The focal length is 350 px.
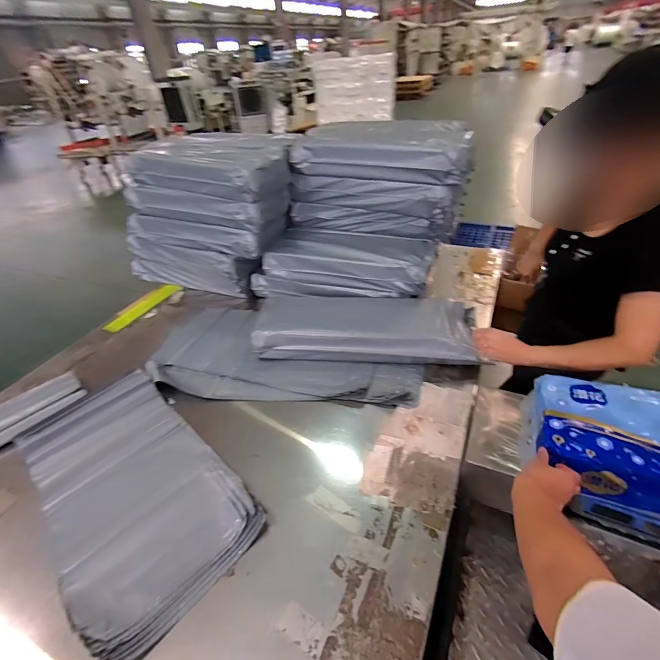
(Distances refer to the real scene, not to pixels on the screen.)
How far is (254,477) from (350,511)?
239 millimetres

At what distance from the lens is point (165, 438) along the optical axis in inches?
37.93

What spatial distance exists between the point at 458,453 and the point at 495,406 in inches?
5.89

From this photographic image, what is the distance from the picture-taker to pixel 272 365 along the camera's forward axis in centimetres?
117.3

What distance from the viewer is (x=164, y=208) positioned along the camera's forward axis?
140.4cm

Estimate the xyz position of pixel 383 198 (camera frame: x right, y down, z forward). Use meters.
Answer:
(0.196, -0.484, 1.302)

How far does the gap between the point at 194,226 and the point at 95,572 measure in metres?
1.127

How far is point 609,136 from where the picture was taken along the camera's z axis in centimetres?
95.2

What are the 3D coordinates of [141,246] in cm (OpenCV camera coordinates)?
(-84.4, -37.5, 158.9)

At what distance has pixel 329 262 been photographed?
1.316 metres

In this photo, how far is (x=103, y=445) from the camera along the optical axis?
958 mm

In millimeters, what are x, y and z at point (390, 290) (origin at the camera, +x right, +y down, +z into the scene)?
(215, -140, 1259)

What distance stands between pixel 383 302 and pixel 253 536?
81.5cm

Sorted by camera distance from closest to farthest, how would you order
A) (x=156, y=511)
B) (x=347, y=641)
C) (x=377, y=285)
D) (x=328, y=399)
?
(x=347, y=641)
(x=156, y=511)
(x=328, y=399)
(x=377, y=285)

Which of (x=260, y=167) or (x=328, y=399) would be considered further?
(x=260, y=167)

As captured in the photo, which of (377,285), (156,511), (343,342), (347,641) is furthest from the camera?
(377,285)

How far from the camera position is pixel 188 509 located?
81.3 centimetres

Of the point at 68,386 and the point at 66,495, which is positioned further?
the point at 68,386

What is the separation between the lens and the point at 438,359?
3.485 feet

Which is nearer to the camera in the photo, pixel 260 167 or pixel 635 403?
pixel 635 403

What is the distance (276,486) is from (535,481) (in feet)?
1.762

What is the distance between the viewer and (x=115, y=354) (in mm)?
1332

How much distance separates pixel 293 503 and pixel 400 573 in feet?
0.850
